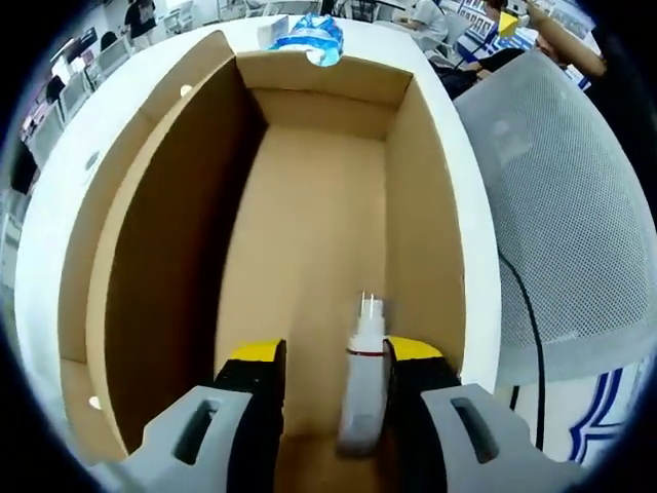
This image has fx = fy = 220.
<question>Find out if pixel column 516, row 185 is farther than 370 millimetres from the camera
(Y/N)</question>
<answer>N</answer>
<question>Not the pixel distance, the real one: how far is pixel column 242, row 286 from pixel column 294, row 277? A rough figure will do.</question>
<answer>roughly 39 millimetres</answer>
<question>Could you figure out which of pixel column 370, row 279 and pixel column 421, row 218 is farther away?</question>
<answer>That's pixel column 370, row 279.</answer>
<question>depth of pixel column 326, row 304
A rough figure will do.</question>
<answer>Close to 152 millimetres.</answer>
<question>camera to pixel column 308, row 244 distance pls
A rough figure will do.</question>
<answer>I'd say 163 millimetres.</answer>
